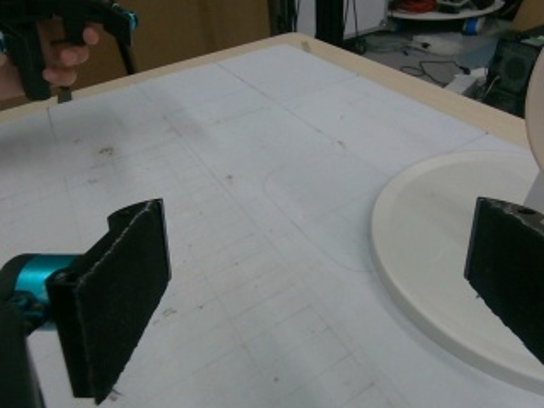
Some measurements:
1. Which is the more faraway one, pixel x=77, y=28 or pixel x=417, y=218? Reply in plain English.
Pixel x=77, y=28 is the more distant one.
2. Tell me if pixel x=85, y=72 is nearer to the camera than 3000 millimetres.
Yes
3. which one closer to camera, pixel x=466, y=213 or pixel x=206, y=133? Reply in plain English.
I'd say pixel x=466, y=213.
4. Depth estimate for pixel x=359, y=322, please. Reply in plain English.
The depth is 223 millimetres.
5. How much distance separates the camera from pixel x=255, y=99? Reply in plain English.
474 millimetres, roughly.
